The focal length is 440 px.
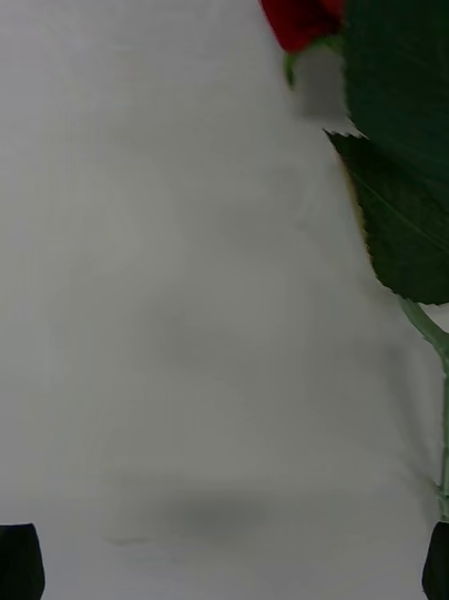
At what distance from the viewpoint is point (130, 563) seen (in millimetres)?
170

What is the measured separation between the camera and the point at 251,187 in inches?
4.95

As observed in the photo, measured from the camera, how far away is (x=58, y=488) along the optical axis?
0.160 metres

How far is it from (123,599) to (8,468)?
7.6cm

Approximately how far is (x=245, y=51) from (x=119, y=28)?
0.108ft

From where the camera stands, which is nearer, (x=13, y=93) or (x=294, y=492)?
(x=13, y=93)

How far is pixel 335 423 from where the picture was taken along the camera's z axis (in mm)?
147

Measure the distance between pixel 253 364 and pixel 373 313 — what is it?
0.136ft

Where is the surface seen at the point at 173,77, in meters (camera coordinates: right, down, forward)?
(-0.013, -0.059, 0.118)

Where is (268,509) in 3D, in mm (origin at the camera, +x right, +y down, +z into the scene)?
(17, 79, 159)

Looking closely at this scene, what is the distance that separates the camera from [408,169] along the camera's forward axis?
9.6 cm

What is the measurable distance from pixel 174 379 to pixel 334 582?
11.1 centimetres

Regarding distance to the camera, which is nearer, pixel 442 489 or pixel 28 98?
pixel 28 98

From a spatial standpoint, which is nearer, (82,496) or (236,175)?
(236,175)

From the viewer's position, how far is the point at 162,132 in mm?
122

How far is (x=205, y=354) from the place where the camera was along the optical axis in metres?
0.141

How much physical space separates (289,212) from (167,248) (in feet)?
0.123

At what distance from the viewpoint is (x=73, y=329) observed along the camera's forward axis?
0.141m

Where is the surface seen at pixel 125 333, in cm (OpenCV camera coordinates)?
(-3.2, 1.1, 14.0)

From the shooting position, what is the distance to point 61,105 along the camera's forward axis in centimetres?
12.1

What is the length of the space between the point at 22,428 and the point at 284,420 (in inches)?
3.62
